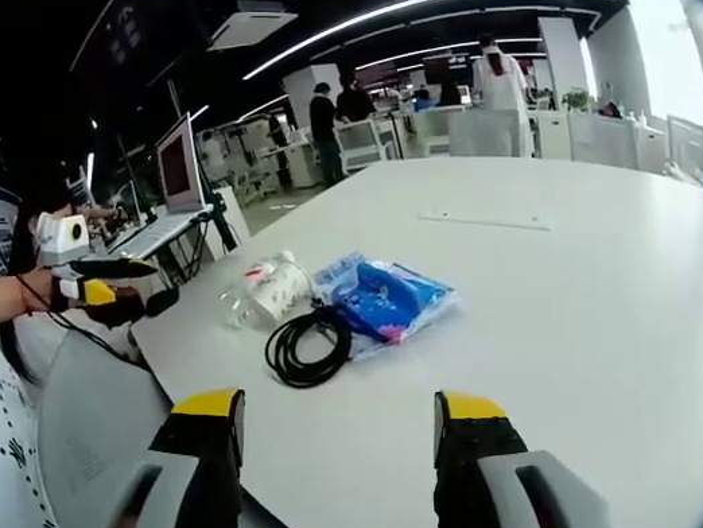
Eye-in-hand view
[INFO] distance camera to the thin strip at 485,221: 0.529 meters
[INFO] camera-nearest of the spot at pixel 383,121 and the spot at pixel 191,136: the spot at pixel 191,136
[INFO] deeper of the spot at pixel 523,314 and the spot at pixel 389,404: the spot at pixel 523,314
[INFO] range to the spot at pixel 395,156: 3.430 meters
